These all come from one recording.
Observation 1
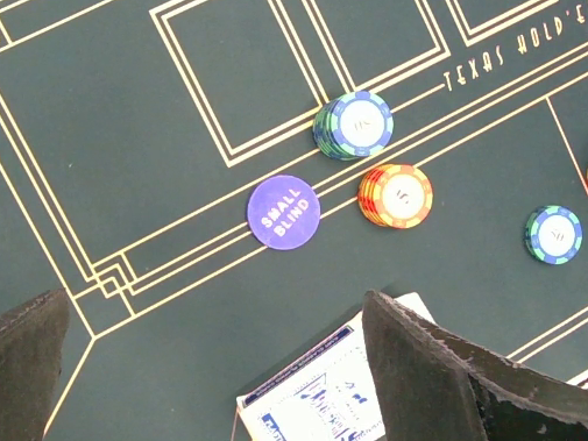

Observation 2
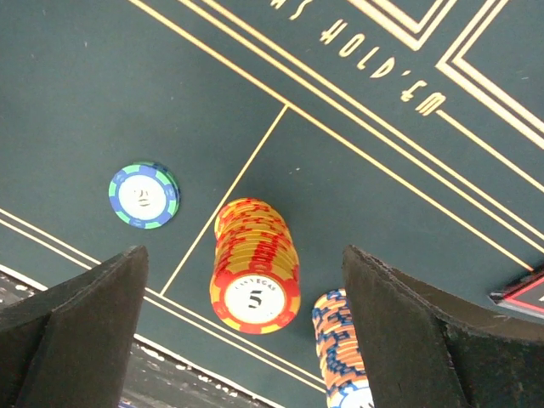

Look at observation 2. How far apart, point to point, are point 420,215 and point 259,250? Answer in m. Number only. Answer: 0.111
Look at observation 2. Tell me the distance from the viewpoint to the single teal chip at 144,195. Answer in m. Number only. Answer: 0.208
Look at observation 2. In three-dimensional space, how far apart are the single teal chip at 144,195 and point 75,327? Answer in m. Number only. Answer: 0.131
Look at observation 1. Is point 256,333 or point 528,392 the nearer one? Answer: point 528,392
